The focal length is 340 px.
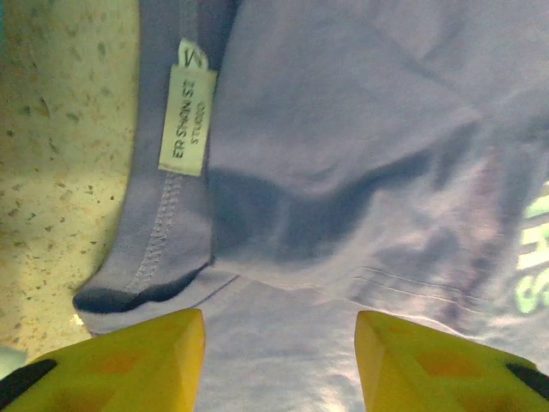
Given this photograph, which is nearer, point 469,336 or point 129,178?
point 129,178

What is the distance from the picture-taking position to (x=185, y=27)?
0.119 meters

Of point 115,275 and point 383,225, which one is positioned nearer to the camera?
point 115,275

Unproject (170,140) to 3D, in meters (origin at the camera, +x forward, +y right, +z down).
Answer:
(0.128, -0.040, -0.025)

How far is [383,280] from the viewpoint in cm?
17.6

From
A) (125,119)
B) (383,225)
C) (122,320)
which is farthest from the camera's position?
(383,225)

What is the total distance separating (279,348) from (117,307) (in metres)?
0.081

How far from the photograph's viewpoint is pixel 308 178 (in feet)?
0.486

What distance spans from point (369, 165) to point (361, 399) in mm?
142

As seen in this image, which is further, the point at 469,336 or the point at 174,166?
the point at 469,336

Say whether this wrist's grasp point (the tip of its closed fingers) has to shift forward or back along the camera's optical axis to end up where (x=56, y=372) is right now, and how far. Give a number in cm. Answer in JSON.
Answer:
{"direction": "back", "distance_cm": 3.3}

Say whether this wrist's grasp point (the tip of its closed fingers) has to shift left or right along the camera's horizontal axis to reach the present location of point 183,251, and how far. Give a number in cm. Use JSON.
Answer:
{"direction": "left", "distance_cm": 4.0}

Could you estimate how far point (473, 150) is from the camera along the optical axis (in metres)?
0.167

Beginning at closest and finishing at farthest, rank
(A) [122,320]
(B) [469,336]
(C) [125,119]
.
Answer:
(C) [125,119]
(A) [122,320]
(B) [469,336]

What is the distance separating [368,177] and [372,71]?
1.81 inches

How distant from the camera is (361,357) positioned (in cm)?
8.8

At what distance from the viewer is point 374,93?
144mm

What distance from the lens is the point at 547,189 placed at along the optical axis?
7.42 inches

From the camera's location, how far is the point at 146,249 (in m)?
0.138

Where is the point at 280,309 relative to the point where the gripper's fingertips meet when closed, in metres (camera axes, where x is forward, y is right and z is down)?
(0.071, 0.001, 0.017)

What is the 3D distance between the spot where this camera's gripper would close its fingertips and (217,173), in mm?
69

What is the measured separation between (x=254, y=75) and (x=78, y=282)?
10.9 cm

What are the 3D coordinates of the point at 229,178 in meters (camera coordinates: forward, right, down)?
(0.139, -0.019, -0.011)

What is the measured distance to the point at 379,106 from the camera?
147 millimetres

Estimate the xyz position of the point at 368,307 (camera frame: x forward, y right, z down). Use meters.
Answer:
(0.179, 0.050, 0.055)

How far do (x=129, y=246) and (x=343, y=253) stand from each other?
9.7cm

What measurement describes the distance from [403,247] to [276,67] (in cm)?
10.9
